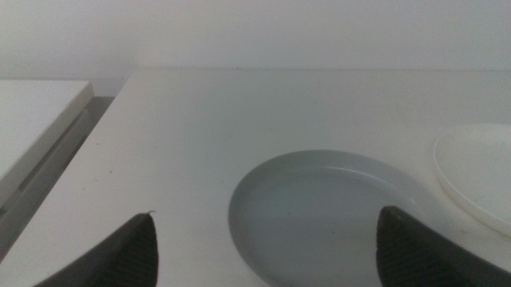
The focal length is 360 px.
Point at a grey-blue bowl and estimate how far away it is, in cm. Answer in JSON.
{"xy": [327, 208], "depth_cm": 33.1}
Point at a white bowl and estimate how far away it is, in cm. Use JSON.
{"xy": [479, 175], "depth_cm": 37.2}
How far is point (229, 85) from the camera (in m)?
0.549
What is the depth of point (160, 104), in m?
0.499
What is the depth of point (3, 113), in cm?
47.2
